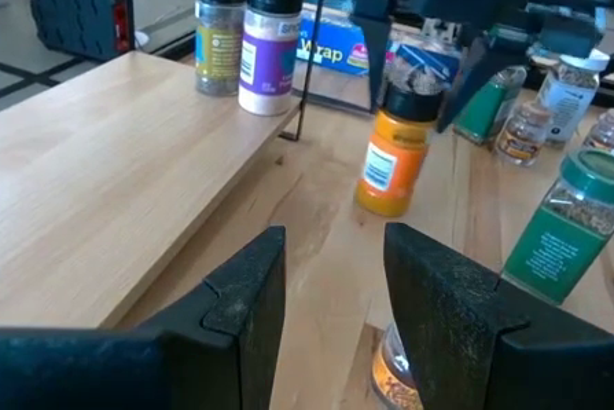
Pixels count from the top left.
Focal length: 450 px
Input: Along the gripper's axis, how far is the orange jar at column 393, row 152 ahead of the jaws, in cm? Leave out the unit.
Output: 22.0
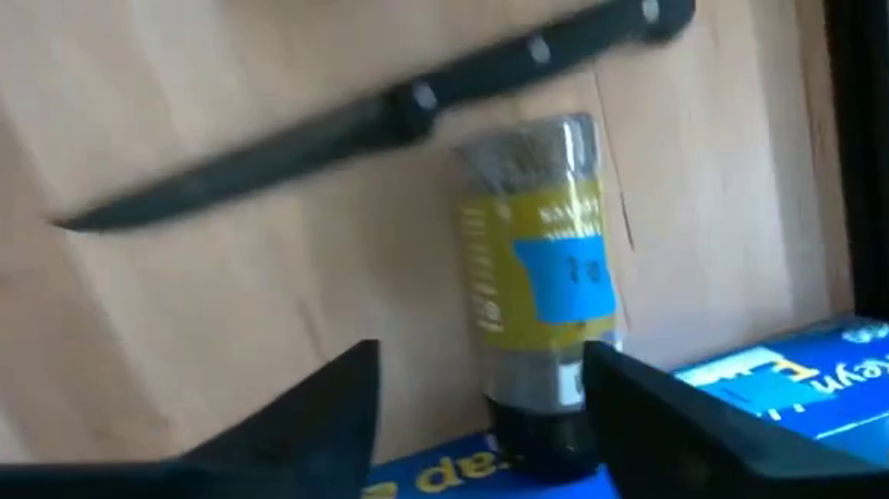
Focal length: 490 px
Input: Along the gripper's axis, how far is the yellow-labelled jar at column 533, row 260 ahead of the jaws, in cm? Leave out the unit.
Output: 3.8
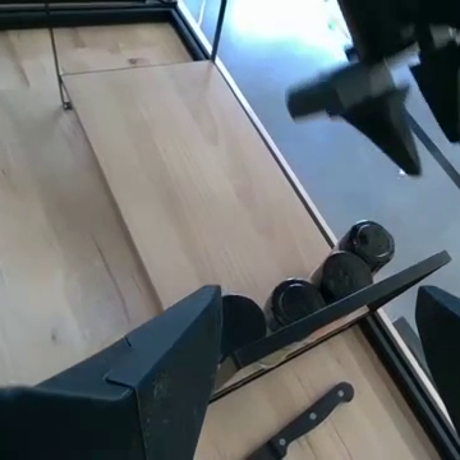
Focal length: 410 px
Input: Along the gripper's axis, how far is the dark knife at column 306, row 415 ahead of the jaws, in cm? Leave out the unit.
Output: 21.9
